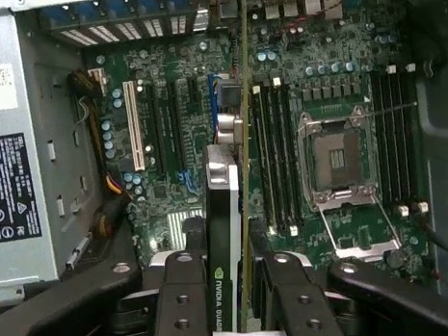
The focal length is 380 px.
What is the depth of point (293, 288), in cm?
9.0
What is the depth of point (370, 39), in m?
0.383
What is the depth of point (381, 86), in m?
0.384
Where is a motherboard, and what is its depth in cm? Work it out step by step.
Location: (334, 123)
Endpoints: (104, 144), (419, 131)
Size in the image = sqrt((419 - 104)^2 + (144 - 131)^2) = 315 px
Real size: about 32.0 cm
Distance = focal length * real size / size in the image = 380 * 32.0 / 315 = 38.6 cm
